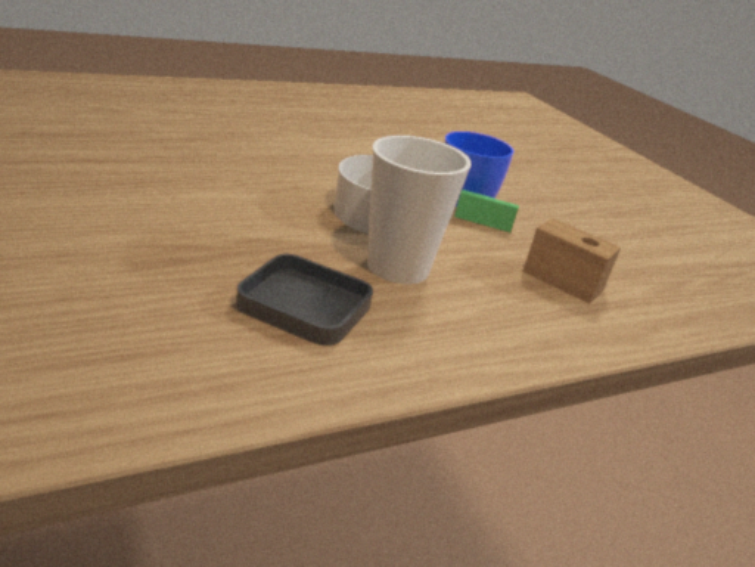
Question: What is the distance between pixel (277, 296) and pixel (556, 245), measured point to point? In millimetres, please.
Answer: 258

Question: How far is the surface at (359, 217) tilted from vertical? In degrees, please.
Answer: 1

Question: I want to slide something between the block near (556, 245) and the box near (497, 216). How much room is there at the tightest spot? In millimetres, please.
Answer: 56

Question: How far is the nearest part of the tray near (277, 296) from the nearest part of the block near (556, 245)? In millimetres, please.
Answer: 173

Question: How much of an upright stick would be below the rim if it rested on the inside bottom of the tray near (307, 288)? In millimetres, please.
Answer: 13

